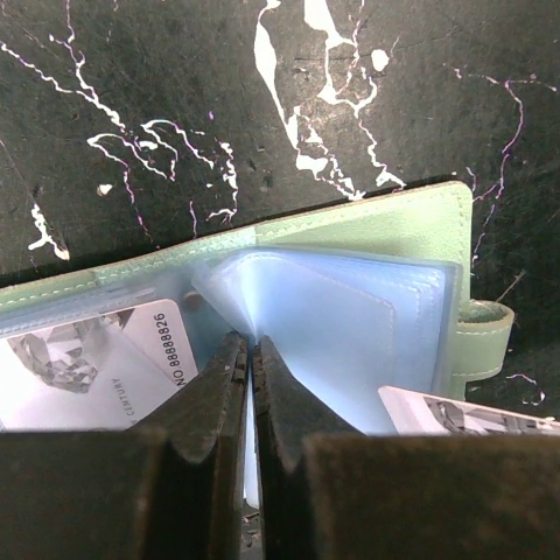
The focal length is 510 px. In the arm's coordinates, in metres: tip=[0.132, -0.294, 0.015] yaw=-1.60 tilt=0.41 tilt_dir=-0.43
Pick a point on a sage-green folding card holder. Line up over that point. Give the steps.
Sage-green folding card holder: pixel (412, 224)
Spot straight below the gripper: (247, 339)
Gap right in the picture ≈ 0.045 m
Gap up in the picture ≈ 0.036 m
Picture right, in the arm's axes = (cos(yaw), sin(yaw)) = (cos(-1.60), sin(-1.60)) = (-0.029, -1.000)
Picture up, in the arm's axes = (-sin(yaw), cos(yaw)) = (1.000, -0.029)
Move = gap right × picture right + gap up × picture up = 0.045 × (-0.029, -1.000) + 0.036 × (1.000, -0.029) = (0.035, -0.046) m
New position = tip + move = (0.132, -0.294) + (0.035, -0.046) = (0.167, -0.340) m
Distance to move = √(0.035² + (-0.046)²) = 0.058 m
Lined up before moving (within 0.02 m)? 0.058 ≥ 0.02, so no
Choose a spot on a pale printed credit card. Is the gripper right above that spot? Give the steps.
Pale printed credit card: pixel (82, 373)
Spot straight below the gripper: (247, 339)
Gap right in the picture ≈ -0.047 m
Gap up in the picture ≈ 0.001 m
Picture right, in the arm's axes = (cos(yaw), sin(yaw)) = (cos(-1.60), sin(-1.60)) = (-0.029, -1.000)
Picture up, in the arm's axes = (-sin(yaw), cos(yaw)) = (1.000, -0.029)
Move = gap right × picture right + gap up × picture up = -0.047 × (-0.029, -1.000) + 0.001 × (1.000, -0.029) = (0.002, 0.047) m
New position = tip + move = (0.132, -0.294) + (0.002, 0.047) = (0.134, -0.247) m
Distance to move = √(0.002² + 0.047²) = 0.047 m
Lined up (within 0.02 m)? 0.047 ≥ 0.02, so no
